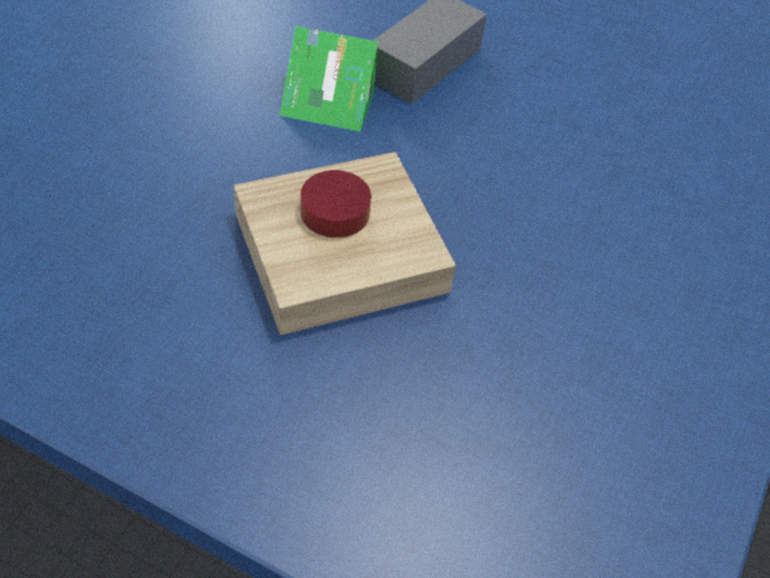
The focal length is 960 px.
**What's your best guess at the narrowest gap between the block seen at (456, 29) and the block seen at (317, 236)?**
about 89 mm

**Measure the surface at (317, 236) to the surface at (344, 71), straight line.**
about 173 mm

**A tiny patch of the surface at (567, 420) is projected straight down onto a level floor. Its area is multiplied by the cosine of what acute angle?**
about 0°

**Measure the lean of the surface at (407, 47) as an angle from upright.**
about 90°

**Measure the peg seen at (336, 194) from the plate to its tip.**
about 17 mm

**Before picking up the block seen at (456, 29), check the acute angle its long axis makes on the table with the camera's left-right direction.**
about 52°

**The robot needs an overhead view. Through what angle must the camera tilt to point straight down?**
about 39°

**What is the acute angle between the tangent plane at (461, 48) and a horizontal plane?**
about 90°

